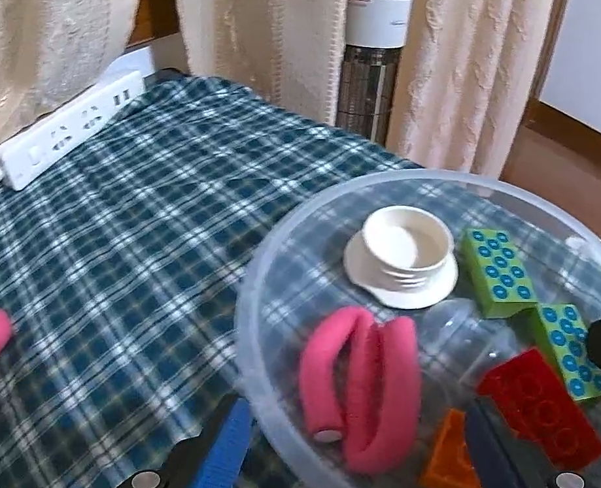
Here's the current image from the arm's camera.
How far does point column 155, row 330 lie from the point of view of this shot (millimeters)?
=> about 202 mm
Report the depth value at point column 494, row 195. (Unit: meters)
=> about 0.250 m
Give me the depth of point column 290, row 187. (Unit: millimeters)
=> about 289 mm
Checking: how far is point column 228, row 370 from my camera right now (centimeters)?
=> about 18.5 cm
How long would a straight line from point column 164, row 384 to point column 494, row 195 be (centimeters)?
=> about 23.3 cm
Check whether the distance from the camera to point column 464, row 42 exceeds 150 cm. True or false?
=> false
